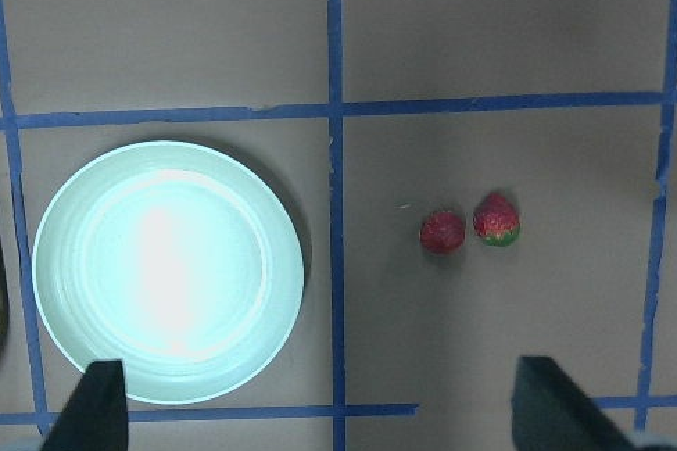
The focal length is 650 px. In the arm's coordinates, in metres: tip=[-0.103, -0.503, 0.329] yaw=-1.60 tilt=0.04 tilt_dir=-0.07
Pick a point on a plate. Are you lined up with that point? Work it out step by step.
Plate: pixel (169, 265)
Going straight down, the gripper lands at: (297, 200)
Gap right in the picture: about -0.097 m
Gap up in the picture: about -0.048 m
Picture right, in the arm's axes = (cos(yaw), sin(yaw)) = (cos(-1.60), sin(-1.60)) = (-0.029, -1.000)
Picture up, in the arm's axes = (-sin(yaw), cos(yaw)) = (1.000, -0.029)
Move = gap right * picture right + gap up * picture up = -0.097 * (-0.029, -1.000) + (-0.048) * (1.000, -0.029) = (-0.045, 0.098) m
New position = tip + move = (-0.103, -0.503) + (-0.045, 0.098) = (-0.148, -0.405) m
Distance to move = sqrt((-0.045)^2 + 0.098^2) = 0.108 m
Lined up (within 0.02 m)? 0.108 >= 0.02, so no
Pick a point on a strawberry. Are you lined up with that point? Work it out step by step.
Strawberry: pixel (497, 219)
Going straight down, the gripper lands at: (297, 200)
Gap right in the picture: about 0.139 m
Gap up in the picture: about -0.013 m
Picture right, in the arm's axes = (cos(yaw), sin(yaw)) = (cos(-1.60), sin(-1.60)) = (-0.029, -1.000)
Picture up, in the arm's axes = (-sin(yaw), cos(yaw)) = (1.000, -0.029)
Move = gap right * picture right + gap up * picture up = 0.139 * (-0.029, -1.000) + (-0.013) * (1.000, -0.029) = (-0.017, -0.139) m
New position = tip + move = (-0.103, -0.503) + (-0.017, -0.139) = (-0.120, -0.642) m
Distance to move = sqrt((-0.017)^2 + (-0.139)^2) = 0.140 m
Lined up (within 0.02 m)? 0.140 >= 0.02, so no
